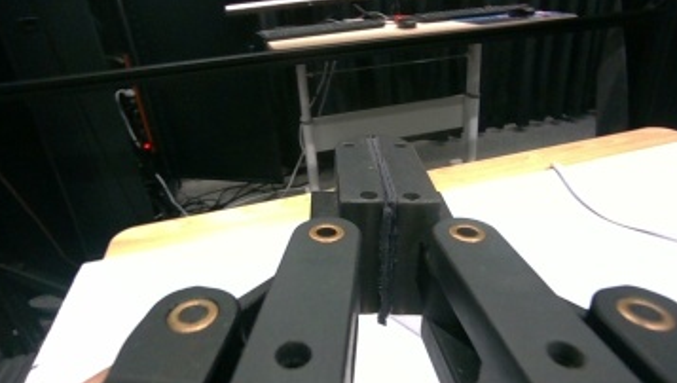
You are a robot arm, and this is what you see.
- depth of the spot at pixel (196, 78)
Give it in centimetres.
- Close to 106.7 centimetres.
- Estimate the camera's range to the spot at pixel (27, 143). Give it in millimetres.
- Depth: 1206 millimetres.
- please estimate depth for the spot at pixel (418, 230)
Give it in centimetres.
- The depth is 9.1 centimetres.
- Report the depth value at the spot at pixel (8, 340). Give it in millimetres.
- The camera is 1210 millimetres from the spot at pixel (8, 340).
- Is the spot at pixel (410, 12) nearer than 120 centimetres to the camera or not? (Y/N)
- N
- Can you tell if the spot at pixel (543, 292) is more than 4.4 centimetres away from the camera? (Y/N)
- Y
